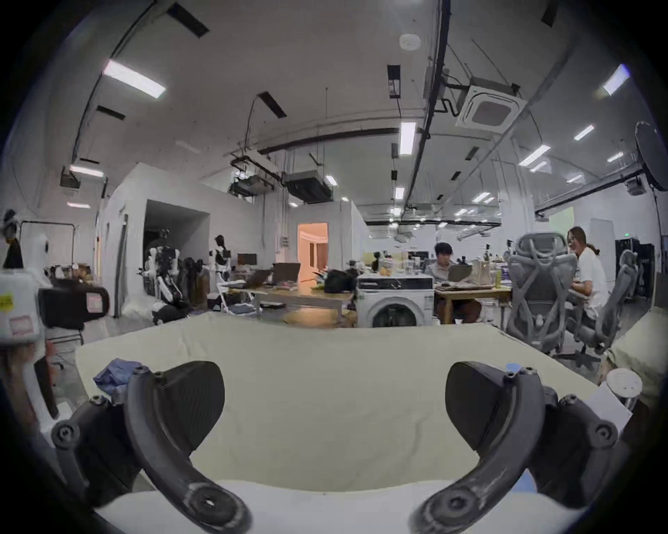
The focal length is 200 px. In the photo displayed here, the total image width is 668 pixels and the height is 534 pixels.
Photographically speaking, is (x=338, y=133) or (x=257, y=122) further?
(x=257, y=122)

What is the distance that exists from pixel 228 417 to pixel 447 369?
70.1cm

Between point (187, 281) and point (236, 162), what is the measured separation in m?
3.292

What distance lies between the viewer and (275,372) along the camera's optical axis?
23.87 inches

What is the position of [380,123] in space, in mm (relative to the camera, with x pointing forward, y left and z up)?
(4666, -1367, 4195)

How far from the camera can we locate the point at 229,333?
0.955 metres

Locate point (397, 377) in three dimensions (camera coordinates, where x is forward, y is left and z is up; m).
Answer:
(0.574, -0.211, -0.368)

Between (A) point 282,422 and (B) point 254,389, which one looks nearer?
(A) point 282,422

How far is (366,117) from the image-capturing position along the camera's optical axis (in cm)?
453.5

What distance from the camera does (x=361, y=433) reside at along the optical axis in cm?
33.5

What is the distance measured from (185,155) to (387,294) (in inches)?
320.03

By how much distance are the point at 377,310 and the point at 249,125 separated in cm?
651.0

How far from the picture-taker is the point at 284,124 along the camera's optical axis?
496.4cm

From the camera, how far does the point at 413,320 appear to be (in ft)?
4.645

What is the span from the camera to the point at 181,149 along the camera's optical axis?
4.856m

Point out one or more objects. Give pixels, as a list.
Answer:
- crumpled blue garment (111,375)
- white lidded cup (623,383)

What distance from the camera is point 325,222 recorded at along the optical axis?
262.71 inches

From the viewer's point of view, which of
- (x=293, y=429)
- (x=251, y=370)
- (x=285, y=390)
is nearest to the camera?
(x=293, y=429)
